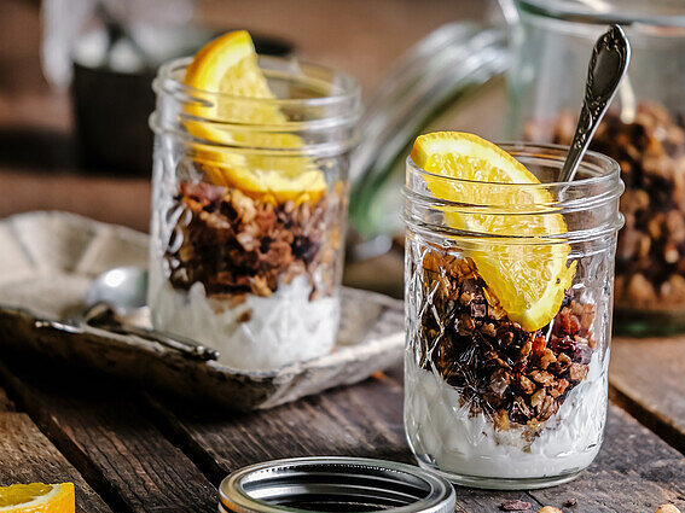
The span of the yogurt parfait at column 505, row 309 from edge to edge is 6.4 centimeters.
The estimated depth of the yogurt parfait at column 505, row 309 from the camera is 79.0 centimeters.
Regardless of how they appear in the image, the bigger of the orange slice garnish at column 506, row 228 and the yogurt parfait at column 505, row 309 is the yogurt parfait.
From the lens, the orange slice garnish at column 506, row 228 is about 80.2 centimeters away.
